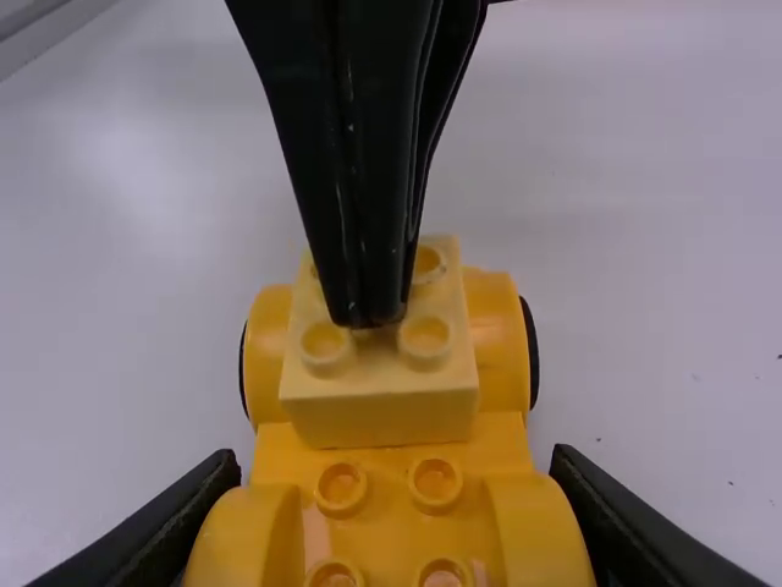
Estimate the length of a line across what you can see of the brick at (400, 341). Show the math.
Actual size: about 3.3 cm
Endpoints: (285, 351), (472, 336)
Size in the image = sqrt((472 - 285)^2 + (351 - 336)^2) = 188 px
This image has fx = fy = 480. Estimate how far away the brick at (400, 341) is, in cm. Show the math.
Distance from the camera = focal length * actual size / size in the image = 480 * 3.3 / 188 = 8.4 cm
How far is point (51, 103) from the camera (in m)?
0.27
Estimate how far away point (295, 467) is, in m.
0.09
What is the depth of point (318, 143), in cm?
6.3
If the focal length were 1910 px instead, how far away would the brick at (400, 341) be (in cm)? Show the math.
Distance from the camera = focal length * actual size / size in the image = 1910 * 3.3 / 188 = 33.5 cm
